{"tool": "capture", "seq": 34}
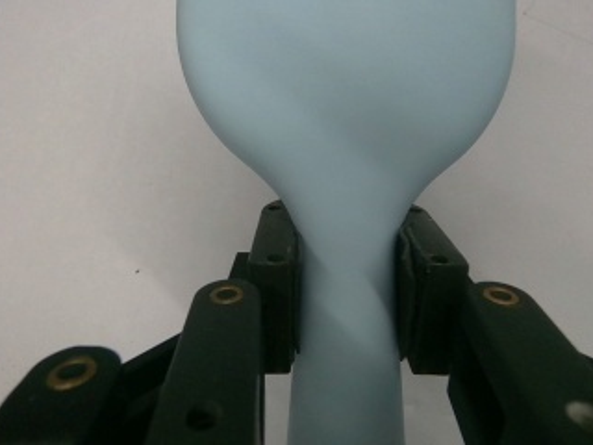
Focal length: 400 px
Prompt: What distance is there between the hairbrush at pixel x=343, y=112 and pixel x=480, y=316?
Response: My estimate is 44 millimeters.

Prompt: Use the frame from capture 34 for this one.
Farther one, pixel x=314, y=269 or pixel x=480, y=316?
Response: pixel x=314, y=269

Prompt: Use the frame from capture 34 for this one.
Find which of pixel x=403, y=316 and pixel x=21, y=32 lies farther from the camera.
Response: That would be pixel x=21, y=32.

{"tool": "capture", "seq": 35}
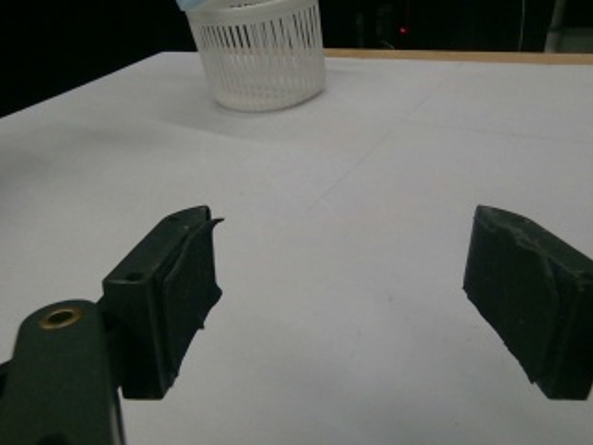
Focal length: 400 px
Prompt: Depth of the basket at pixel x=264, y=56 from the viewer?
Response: About 352 millimeters from the camera.

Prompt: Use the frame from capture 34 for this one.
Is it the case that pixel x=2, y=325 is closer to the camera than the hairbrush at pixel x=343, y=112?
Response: no

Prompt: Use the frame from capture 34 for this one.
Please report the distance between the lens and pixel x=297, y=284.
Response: About 81 millimeters.

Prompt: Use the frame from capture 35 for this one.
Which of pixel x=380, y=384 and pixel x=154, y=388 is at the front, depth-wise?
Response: Going with pixel x=154, y=388.

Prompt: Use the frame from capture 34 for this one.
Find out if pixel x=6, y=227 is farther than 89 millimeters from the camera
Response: yes

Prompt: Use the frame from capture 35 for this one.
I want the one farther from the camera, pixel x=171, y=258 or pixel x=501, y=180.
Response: Pixel x=501, y=180.

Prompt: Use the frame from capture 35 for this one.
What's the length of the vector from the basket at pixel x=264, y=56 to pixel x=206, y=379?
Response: Roughly 279 millimeters in a straight line.

